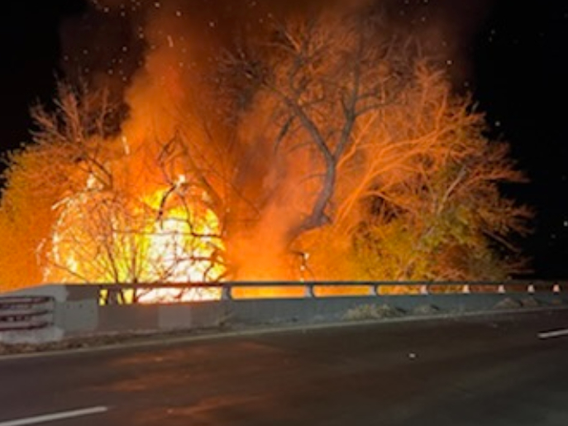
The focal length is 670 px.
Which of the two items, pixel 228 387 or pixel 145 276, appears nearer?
pixel 228 387

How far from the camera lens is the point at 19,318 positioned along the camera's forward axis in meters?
10.9

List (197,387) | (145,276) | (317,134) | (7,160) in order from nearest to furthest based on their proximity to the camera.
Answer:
(197,387)
(145,276)
(317,134)
(7,160)

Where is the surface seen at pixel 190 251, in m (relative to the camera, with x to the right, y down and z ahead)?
(-2.77, 1.12, 20.01)

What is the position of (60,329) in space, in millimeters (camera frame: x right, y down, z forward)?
(-3777, 1966, 11449)

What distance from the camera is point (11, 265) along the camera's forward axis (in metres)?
26.7

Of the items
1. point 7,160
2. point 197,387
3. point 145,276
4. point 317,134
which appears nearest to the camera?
point 197,387

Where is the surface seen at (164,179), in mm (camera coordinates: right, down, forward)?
(-3633, -1040, 20463)

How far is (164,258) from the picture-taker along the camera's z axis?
62.8 feet

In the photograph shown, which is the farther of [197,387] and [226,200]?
[226,200]

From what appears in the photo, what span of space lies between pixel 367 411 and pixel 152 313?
23.0ft

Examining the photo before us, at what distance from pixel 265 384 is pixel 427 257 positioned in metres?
21.8

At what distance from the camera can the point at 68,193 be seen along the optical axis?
20.5 meters

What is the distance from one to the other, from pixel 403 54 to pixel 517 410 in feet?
57.0

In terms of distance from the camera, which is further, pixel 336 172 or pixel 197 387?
pixel 336 172

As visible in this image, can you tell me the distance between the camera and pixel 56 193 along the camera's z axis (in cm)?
2130

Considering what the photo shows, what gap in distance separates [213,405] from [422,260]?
74.3 feet

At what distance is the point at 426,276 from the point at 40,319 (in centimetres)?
2053

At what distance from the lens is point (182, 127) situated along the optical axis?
2259 centimetres

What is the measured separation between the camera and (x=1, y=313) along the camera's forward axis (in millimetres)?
10650

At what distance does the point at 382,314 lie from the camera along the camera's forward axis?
18.1 meters

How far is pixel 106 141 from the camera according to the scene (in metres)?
21.1

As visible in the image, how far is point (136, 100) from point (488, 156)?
1440 centimetres
